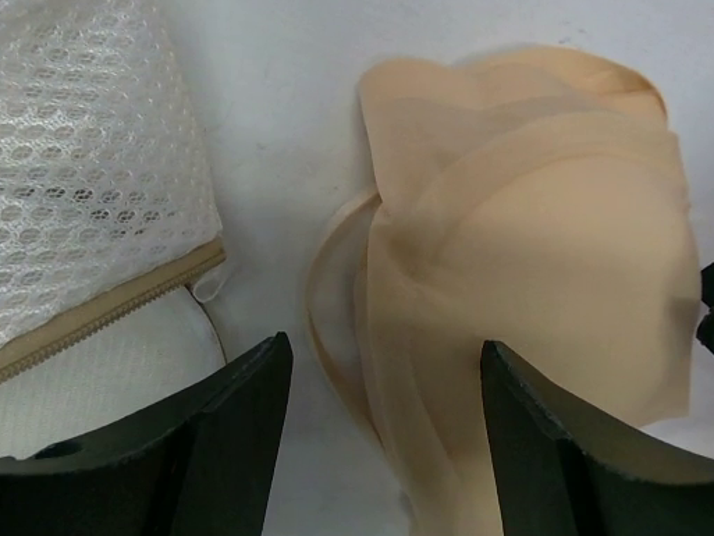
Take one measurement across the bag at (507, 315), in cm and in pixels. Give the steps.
Physical size ≈ 14.0 cm
Edges: (310, 332), (698, 300)
Size in the image = √((698 - 310)² + (332 - 300)²) = 389 px
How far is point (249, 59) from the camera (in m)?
0.161
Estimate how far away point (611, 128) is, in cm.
17.4
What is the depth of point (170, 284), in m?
0.120
